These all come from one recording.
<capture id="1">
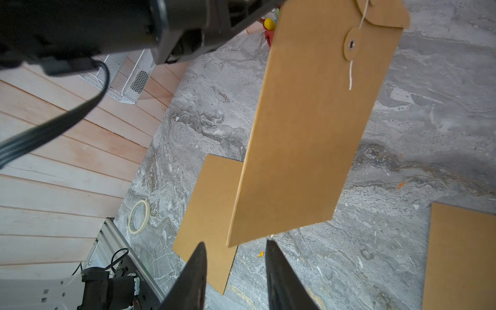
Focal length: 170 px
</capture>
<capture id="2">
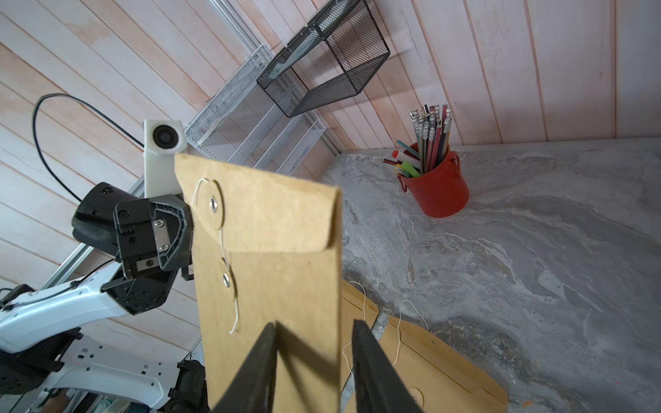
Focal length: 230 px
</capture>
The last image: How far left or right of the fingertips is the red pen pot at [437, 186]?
Around 21.0 cm to the right.
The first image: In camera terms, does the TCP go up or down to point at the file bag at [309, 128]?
Up, in its own frame.
